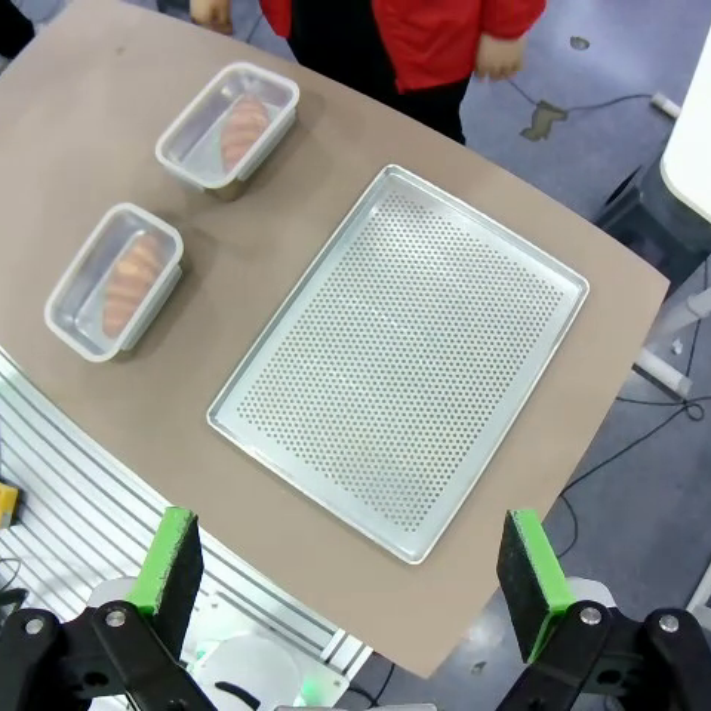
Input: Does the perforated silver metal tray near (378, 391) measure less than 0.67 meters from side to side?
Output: Yes.
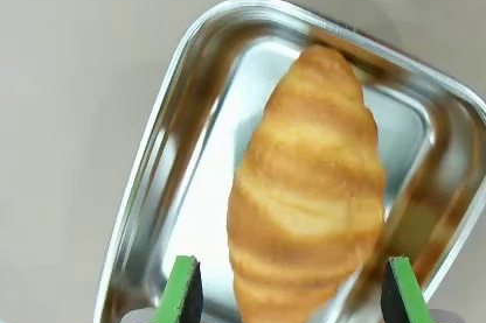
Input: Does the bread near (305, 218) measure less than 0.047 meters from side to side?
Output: No.
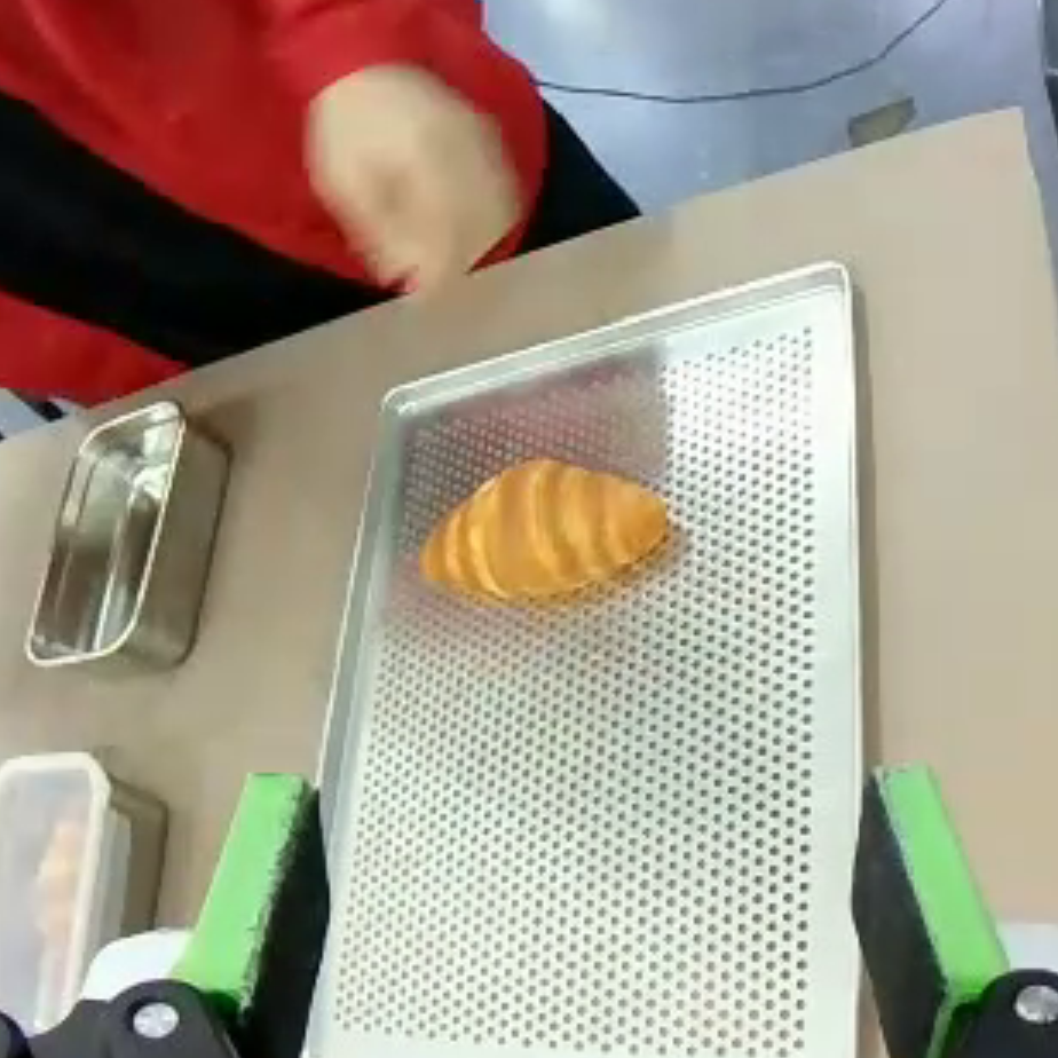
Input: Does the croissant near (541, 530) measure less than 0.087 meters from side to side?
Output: Yes.
